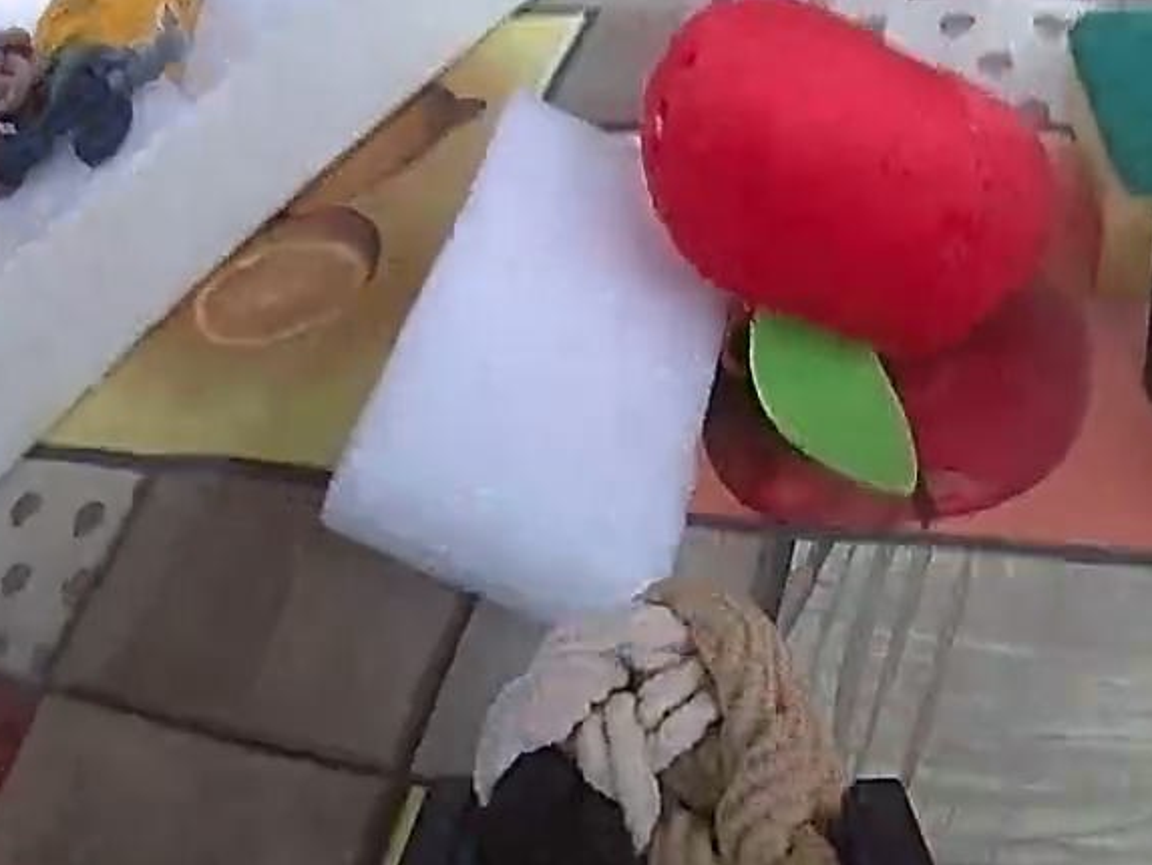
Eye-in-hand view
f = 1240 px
Would moving the red plush left or right bring it to the horizontal centre of the image?
=> left
Is the red plush narrower than 69 mm or not?
=> yes
